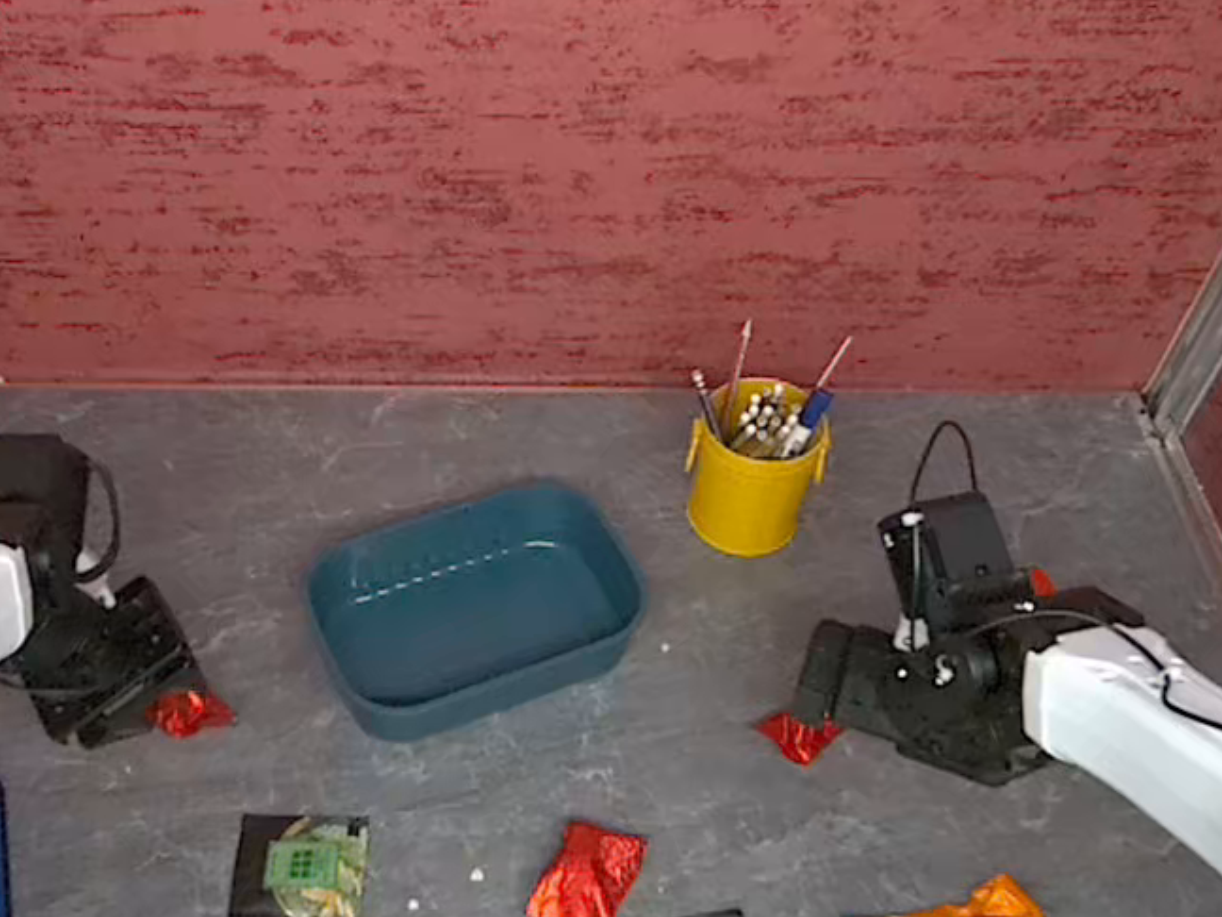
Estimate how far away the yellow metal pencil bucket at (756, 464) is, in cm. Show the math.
Edges: (685, 464), (828, 464)
Real size: about 11.1 cm
Apparent size = 828 - 685 = 143 px
Focal length: about 1360 px
Depth = focal length * real size / apparent size = 1360 * 11.1 / 143 = 105.6 cm
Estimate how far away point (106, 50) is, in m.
1.00
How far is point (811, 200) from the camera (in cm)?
110.6
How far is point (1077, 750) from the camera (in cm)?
63.6
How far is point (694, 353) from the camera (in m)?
1.24
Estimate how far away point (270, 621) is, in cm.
108.1
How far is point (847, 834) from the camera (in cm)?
96.5
